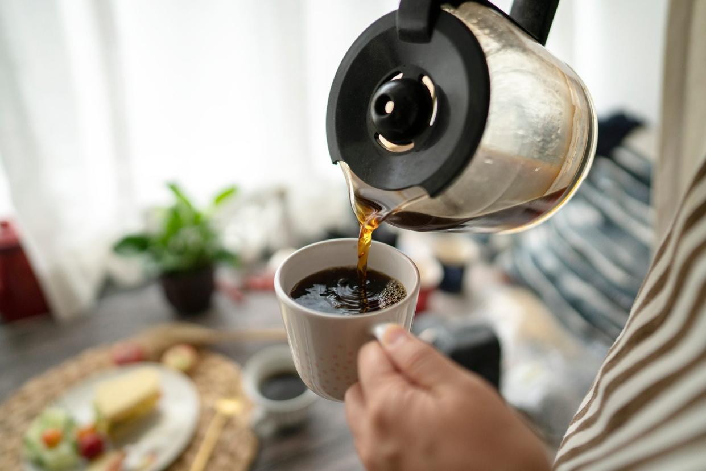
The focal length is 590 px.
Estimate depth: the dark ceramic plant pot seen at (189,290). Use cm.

82.2 cm

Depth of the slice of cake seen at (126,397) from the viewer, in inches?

26.2 in

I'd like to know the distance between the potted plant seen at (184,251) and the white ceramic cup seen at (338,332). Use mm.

504 mm

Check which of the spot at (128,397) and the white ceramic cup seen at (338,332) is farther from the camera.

the spot at (128,397)

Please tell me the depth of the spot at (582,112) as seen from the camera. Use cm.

37.1 cm

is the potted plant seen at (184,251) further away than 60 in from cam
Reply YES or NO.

NO

